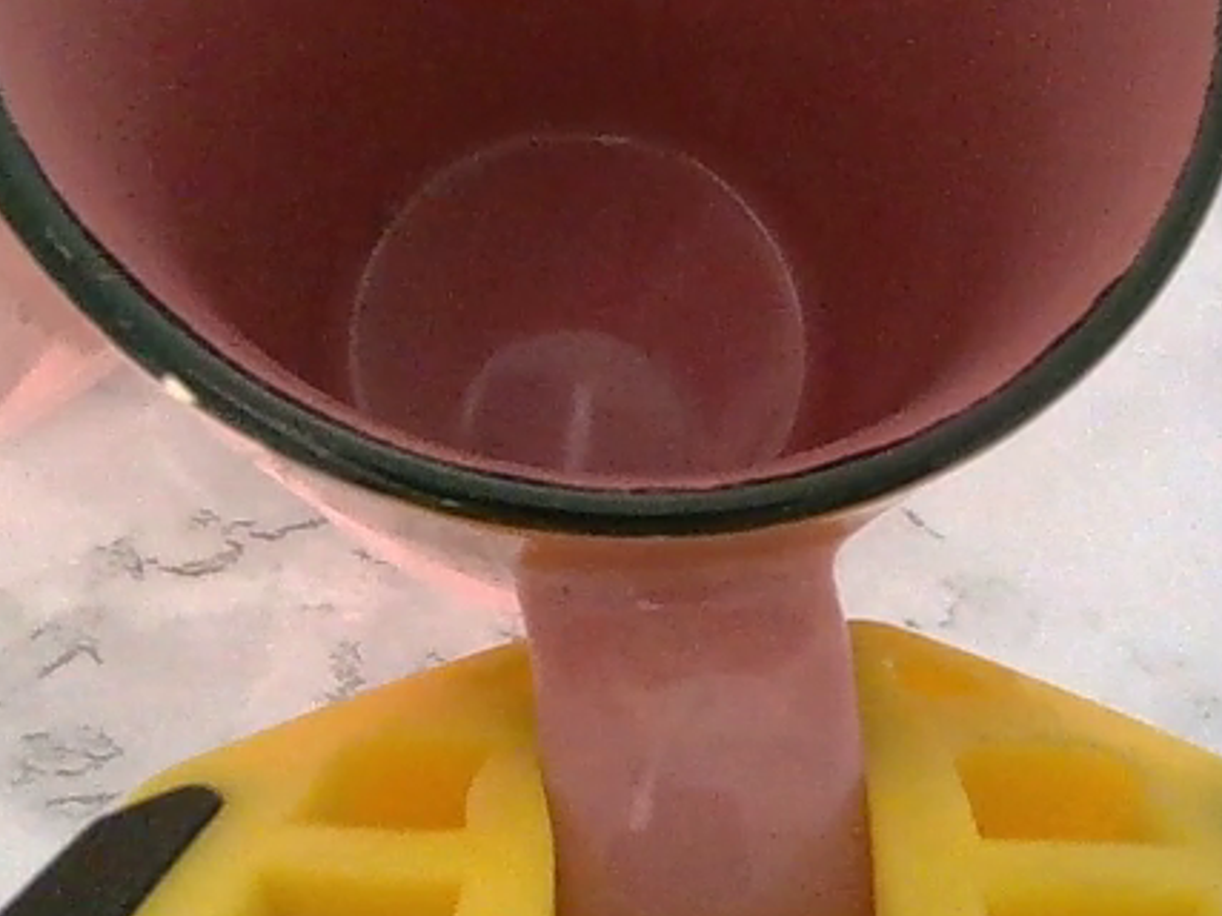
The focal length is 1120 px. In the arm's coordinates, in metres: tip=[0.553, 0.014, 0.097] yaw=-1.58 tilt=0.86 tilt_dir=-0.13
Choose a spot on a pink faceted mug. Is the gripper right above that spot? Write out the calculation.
Pink faceted mug: at (616, 98)
Going straight down, the gripper lands at: (728, 679)
Gap right in the picture ≈ -0.011 m
Gap up in the picture ≈ 0.075 m
Picture right, in the arm's axes = (cos(yaw), sin(yaw)) = (cos(-1.58), sin(-1.58)) = (-0.009, -1.000)
Picture up, in the arm's axes = (-sin(yaw), cos(yaw)) = (1.000, -0.009)
Move = gap right × picture right + gap up × picture up = -0.011 × (-0.009, -1.000) + 0.075 × (1.000, -0.009) = (0.075, 0.010) m
Target = tip + move = (0.553, 0.014) + (0.075, 0.010) = (0.628, 0.024) m
Distance to move = √(0.075² + 0.010²) = 0.076 m
Lined up (within 0.02 m)? 0.076 ≥ 0.02, so no
